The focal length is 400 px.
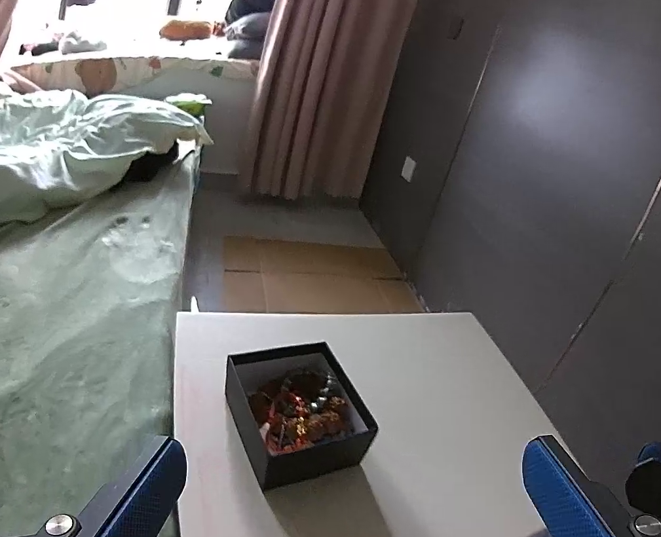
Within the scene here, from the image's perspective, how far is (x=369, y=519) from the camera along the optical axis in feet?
0.960

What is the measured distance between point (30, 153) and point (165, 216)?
0.336 m

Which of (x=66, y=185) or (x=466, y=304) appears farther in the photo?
(x=466, y=304)

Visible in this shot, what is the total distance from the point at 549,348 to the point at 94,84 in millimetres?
1935

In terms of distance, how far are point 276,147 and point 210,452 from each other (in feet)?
5.064

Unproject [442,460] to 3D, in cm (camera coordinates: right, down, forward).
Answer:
(11.2, 19.0, 36.1)

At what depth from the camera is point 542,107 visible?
0.885 metres

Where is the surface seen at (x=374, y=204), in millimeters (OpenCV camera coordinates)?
(200, -298, 1852)

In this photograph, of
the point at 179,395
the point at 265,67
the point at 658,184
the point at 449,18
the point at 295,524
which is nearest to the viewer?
the point at 295,524

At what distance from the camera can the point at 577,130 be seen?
0.774 m

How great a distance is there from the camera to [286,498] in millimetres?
297

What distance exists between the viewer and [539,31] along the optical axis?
0.867 meters

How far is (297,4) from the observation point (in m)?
1.367

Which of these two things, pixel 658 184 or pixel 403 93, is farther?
pixel 403 93

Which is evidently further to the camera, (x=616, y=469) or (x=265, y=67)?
(x=265, y=67)

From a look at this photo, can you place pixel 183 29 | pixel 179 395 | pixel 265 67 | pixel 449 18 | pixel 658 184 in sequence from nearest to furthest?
pixel 179 395, pixel 658 184, pixel 449 18, pixel 265 67, pixel 183 29

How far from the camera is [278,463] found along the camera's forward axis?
0.921 ft

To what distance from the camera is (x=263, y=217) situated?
5.681 feet

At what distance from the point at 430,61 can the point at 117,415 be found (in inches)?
62.08

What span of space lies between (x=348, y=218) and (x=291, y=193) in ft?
0.970

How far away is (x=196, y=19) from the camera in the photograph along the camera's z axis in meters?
1.945

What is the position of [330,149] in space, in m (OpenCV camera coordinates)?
(-0.004, -0.547, 1.801)

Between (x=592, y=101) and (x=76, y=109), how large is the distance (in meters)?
1.369
